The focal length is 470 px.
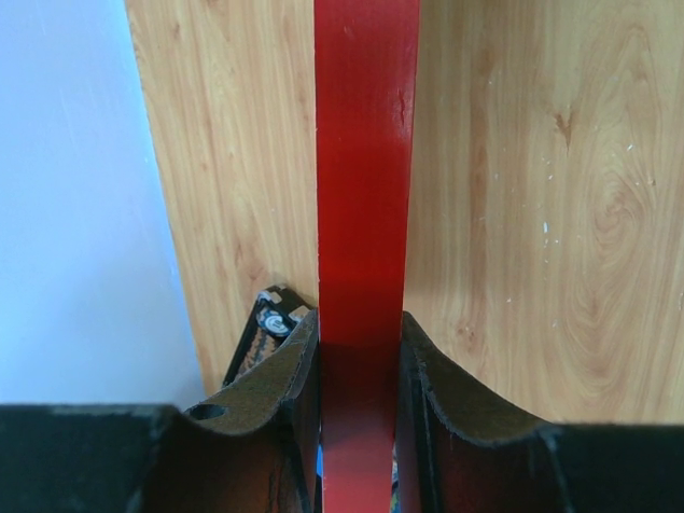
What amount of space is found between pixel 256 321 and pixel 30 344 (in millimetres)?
258

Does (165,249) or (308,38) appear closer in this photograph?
(308,38)

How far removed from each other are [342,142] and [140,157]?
0.594 m

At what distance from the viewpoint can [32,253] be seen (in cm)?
53.3

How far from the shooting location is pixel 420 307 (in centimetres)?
44.0

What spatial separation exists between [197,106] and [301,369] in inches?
20.08

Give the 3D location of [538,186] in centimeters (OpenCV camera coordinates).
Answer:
(14.7, -5.2, 34.1)

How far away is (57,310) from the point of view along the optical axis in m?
0.560

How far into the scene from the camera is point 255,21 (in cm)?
45.2

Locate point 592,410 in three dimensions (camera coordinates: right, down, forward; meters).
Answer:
(0.205, 0.125, 0.367)

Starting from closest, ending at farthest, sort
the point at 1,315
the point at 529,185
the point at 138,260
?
the point at 529,185, the point at 1,315, the point at 138,260

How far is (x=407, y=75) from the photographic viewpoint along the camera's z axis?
90 mm

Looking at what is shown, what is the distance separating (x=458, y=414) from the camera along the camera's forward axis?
0.069 meters

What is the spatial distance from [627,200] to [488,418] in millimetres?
303

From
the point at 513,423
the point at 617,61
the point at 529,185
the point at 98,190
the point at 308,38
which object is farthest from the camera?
the point at 98,190

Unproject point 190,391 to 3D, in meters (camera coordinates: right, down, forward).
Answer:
(-0.232, 0.207, 0.721)

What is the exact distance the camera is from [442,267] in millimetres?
412

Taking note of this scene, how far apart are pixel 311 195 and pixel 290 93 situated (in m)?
0.100

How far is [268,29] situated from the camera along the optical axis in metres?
0.447

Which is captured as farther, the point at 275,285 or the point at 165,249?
the point at 165,249

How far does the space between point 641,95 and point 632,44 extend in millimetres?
31

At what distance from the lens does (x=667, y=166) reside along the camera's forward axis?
28.8 centimetres

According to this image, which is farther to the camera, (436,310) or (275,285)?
(275,285)
